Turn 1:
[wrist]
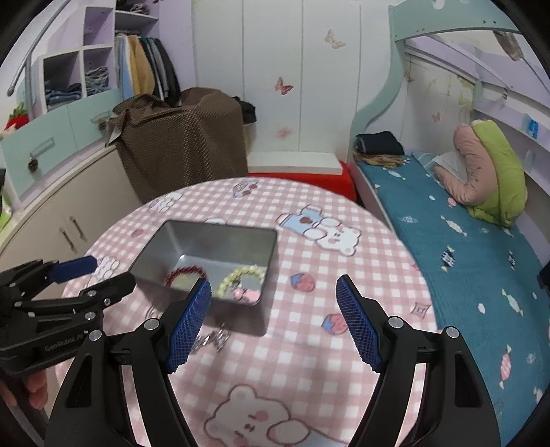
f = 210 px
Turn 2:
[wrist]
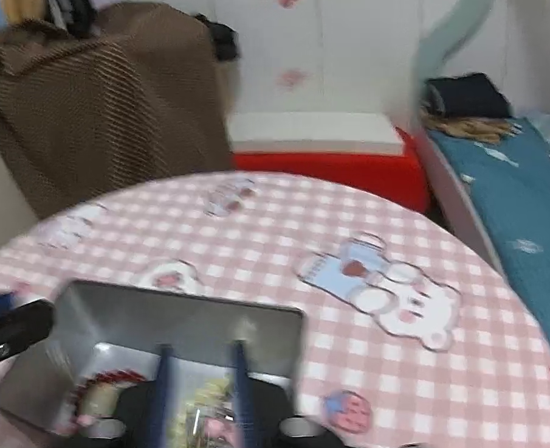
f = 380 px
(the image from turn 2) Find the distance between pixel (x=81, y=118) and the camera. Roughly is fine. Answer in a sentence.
I'd estimate 76 cm.
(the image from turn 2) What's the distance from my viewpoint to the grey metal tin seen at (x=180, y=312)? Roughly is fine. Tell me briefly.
Looks like 20 cm.
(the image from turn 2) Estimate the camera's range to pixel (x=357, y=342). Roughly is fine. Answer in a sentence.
Its depth is about 24 cm.
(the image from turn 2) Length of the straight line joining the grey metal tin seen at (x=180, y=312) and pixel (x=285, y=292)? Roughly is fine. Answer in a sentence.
The distance is about 10 cm.
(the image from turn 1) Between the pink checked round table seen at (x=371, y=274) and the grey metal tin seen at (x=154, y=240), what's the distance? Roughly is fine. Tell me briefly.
About 28 cm, straight-line.
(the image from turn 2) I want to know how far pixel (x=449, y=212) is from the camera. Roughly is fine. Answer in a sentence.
The depth is 109 cm.
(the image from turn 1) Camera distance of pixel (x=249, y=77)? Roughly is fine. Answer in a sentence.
I'd say 119 cm.
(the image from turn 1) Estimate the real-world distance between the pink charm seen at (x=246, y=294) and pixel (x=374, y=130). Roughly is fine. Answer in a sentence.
I'd say 157 cm.
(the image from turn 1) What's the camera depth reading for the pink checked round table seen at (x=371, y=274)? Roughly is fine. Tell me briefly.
About 25 cm.
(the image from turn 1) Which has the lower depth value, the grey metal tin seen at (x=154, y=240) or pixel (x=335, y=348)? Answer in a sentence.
Pixel (x=335, y=348) is the nearer one.
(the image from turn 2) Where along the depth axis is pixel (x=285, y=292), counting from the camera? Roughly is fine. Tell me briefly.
28 cm.
